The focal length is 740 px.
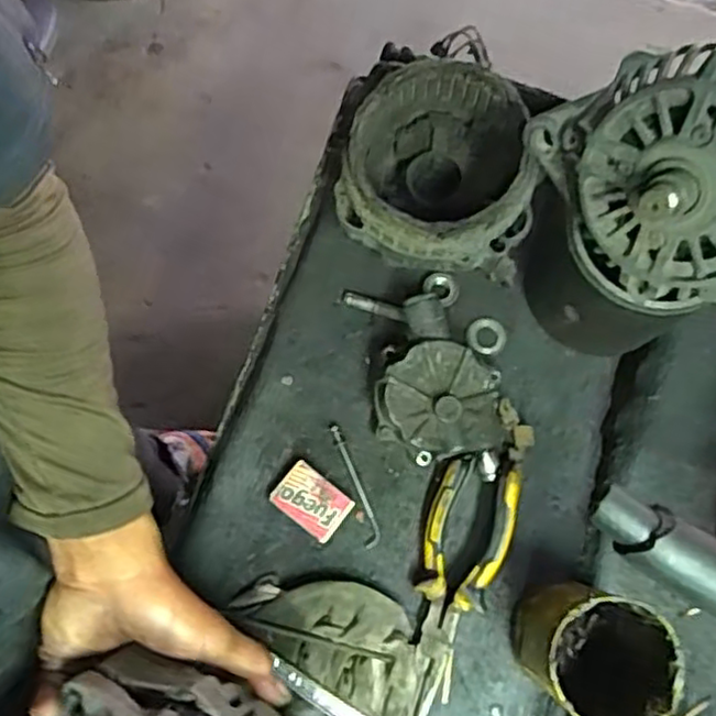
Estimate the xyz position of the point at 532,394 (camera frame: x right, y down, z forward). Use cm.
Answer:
(13.5, 2.8, 58.2)

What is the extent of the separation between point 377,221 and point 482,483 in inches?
8.14

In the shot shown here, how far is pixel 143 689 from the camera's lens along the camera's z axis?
409mm

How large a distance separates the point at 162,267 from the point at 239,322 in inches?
7.65

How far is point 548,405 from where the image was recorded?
57.7 centimetres

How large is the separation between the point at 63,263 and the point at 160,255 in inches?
44.61

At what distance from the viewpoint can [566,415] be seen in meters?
0.570

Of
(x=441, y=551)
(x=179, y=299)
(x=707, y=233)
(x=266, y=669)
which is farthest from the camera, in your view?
(x=179, y=299)

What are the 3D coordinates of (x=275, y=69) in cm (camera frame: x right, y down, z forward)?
(-17.5, -61.1, 156.0)

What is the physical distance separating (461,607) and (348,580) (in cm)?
8.1

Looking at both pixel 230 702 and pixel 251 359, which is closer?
pixel 230 702

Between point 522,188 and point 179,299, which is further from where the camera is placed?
point 179,299

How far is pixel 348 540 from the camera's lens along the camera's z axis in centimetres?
55.4

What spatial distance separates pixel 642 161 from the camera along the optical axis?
0.406m

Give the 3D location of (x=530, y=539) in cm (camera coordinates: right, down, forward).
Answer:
(12.7, 13.4, 55.7)

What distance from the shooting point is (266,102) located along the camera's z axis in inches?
60.44

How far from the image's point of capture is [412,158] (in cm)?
57.2

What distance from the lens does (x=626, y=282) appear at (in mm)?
451

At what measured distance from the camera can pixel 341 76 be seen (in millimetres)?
1523

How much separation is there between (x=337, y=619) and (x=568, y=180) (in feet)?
1.095

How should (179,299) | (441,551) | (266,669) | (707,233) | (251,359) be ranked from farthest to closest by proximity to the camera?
(179,299) > (251,359) > (441,551) > (266,669) > (707,233)

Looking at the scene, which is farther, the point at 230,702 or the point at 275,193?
the point at 275,193

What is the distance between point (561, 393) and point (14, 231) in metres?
0.403
